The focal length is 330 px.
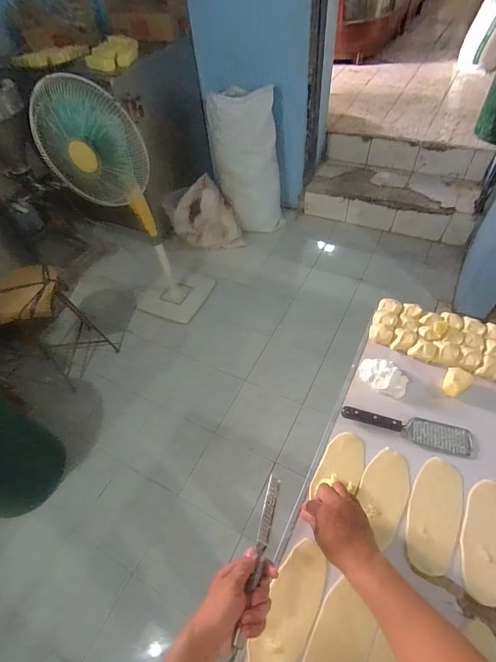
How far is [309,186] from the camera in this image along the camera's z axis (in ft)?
7.90

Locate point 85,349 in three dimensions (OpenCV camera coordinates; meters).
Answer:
(-0.920, 0.111, 1.846)

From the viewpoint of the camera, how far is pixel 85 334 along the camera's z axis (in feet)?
6.19

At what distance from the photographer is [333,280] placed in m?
2.01

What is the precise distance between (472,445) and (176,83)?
2334 mm

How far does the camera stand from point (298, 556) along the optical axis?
0.52 metres

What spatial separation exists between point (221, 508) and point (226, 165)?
6.399 feet

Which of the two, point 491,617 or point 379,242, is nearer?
point 491,617

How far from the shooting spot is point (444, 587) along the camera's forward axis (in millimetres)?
484

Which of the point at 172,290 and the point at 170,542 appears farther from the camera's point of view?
the point at 172,290

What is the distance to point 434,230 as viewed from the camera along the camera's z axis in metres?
2.15

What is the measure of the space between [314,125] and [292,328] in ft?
4.27

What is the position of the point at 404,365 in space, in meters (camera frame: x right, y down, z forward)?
(0.343, 0.079, 0.734)

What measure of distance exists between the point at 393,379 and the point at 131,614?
1268 millimetres

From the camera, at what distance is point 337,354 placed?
5.715 ft

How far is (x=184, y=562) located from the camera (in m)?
1.24

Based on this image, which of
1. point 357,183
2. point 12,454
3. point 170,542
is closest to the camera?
point 170,542

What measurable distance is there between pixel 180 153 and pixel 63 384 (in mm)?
1612

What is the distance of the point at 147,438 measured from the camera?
1.51 meters

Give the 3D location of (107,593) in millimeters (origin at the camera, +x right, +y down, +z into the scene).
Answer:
(-528, 987, 1169)

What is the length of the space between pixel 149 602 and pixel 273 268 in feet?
5.83

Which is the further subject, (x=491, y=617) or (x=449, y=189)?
(x=449, y=189)

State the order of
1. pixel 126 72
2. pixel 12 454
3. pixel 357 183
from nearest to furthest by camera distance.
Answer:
pixel 12 454 < pixel 126 72 < pixel 357 183
